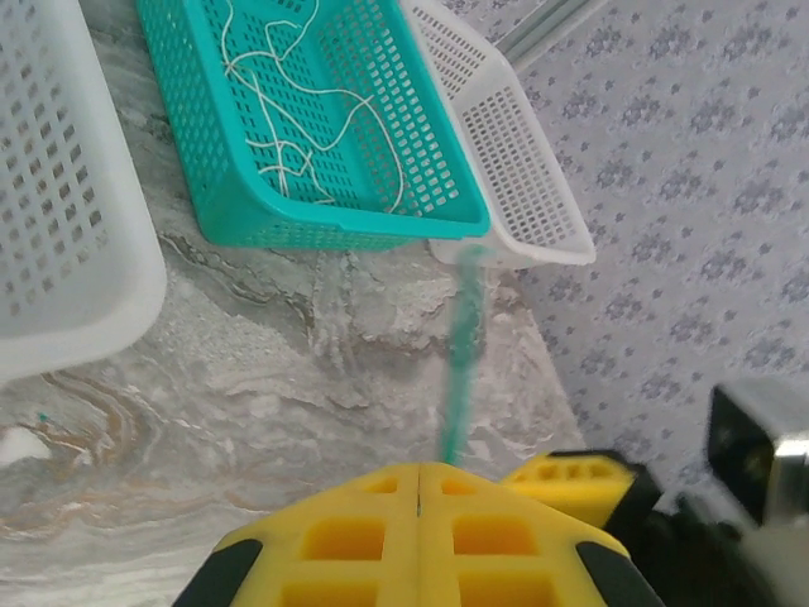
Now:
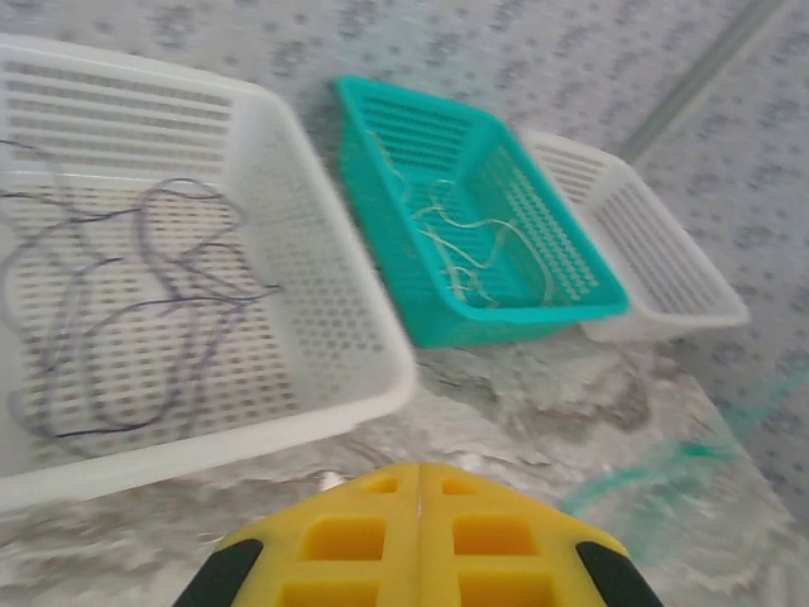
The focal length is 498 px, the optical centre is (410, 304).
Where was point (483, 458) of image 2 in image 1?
[282, 401]
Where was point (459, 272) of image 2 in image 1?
[288, 149]
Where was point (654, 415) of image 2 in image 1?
[489, 351]
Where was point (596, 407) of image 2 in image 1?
[431, 340]
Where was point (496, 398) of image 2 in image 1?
[312, 322]
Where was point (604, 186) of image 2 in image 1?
[481, 84]
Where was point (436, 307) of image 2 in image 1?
[234, 189]
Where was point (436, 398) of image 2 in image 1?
[227, 318]
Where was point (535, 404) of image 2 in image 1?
[361, 332]
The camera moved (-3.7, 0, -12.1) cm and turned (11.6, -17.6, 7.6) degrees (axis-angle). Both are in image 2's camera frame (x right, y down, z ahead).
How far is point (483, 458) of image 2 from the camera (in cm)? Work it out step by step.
Match in image 1: (282, 401)
Lens distortion: small
Corrected for the turn = (282, 401) rotated by (-11.6, 17.6, -7.6) degrees = (456, 514)
Disparity in y = 514 - 458 = 56 px
Pixels from centre = 514 - 304 = 210 px
Depth = (focal length · move down - pixels from centre · move ahead) / disparity = (498 · 0 - 210 · (-12.1)) / 56 = (0 - (-2541)) / 56 = 2541 / 56 = 45.4 cm
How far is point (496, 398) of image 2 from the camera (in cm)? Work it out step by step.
Match in image 1: (312, 322)
Lens distortion: small
Corrected for the turn = (312, 322) rotated by (-11.6, 17.6, -7.6) degrees = (476, 428)
Disparity in y = 428 - 398 = 30 px
Pixels from centre = 428 - 304 = 124 px
Depth = (focal length · move down - pixels from centre · move ahead) / disparity = (498 · 0 - 124 · (-12.1)) / 30 = (0 - (-1500.4)) / 30 = 1500.4 / 30 = 50.0 cm
